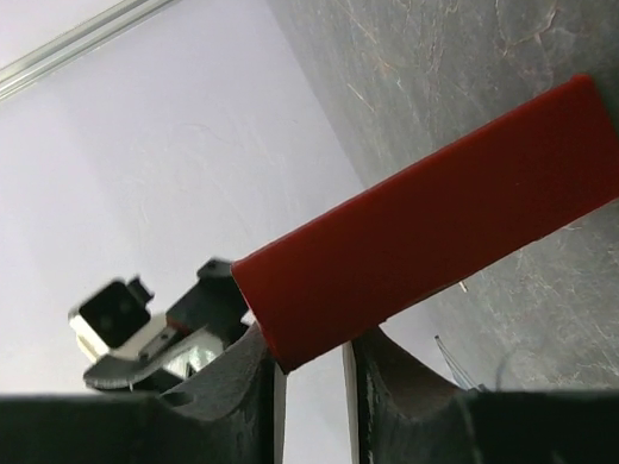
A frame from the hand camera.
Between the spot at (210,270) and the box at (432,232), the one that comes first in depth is the box at (432,232).
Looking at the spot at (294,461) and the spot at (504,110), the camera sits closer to the spot at (504,110).
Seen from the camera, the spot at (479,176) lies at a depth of 3.7 inches.
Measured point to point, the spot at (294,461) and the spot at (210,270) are 22.4 inches apart.
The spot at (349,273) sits 3.9 inches from the camera.
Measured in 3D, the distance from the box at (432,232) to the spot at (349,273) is 0.8 inches.
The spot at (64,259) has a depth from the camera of 32.3 inches.
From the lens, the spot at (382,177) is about 17.0 inches away.
